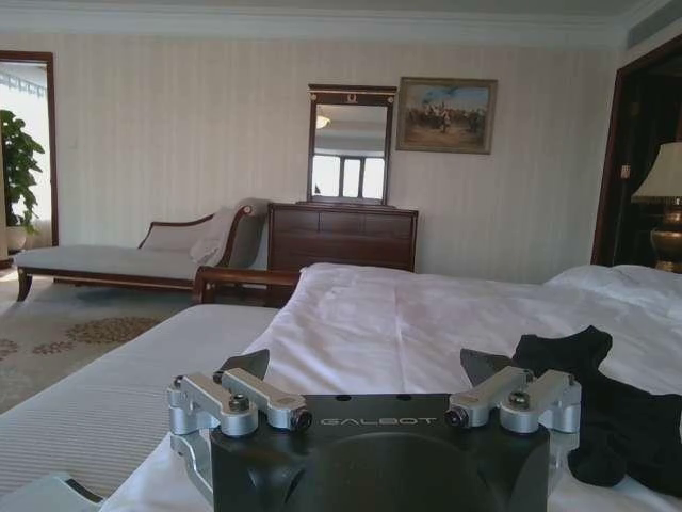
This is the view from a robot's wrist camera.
need distance pixel (257, 299) to pixel (277, 265)
Give it in feet. Answer in JSON.
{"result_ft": 1.7}
Depth to pixel (257, 299), please. Give it in feet. Answer in JSON.
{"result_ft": 12.0}
How far does pixel (474, 274) lie from the point of view of this shot (feet)? Answer in JSON.
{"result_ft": 12.0}
Give me the range from the camera to pixel (98, 222). Give it in feet. Answer in JSON.
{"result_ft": 12.6}
Please estimate how far pixel (574, 255) lies from pixel (98, 222). Give it in feet. Answer in JSON.
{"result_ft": 13.9}
How much is the distance from pixel (566, 220) to pixel (87, 106) (feet)? Answer in JSON.
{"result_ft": 14.1}
